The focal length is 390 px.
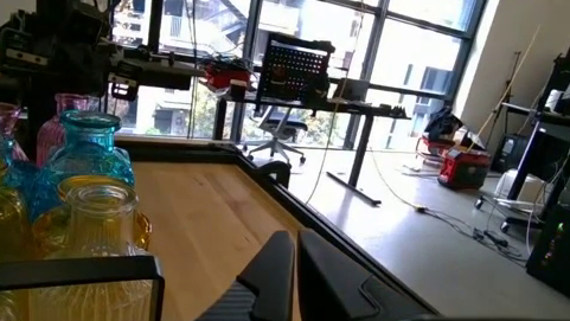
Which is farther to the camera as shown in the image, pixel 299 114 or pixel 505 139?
pixel 505 139

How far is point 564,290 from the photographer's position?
246.8cm

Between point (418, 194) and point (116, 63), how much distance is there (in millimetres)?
3673

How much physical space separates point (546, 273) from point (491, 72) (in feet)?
10.344

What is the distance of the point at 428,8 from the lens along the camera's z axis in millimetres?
4642

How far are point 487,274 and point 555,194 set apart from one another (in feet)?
3.372

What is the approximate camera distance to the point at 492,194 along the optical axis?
4019 millimetres

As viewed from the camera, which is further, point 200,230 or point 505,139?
point 505,139

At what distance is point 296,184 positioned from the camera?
3525mm

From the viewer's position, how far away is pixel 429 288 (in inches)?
87.14

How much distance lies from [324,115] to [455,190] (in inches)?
63.27

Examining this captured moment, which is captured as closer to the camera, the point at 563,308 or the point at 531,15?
the point at 563,308

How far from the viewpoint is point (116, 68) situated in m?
0.547

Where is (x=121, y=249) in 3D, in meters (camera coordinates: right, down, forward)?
(-0.078, 0.042, 0.177)

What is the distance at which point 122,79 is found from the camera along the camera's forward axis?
56.3cm

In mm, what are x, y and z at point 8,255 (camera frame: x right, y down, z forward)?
(-160, 55, 208)

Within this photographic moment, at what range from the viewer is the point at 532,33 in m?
4.992
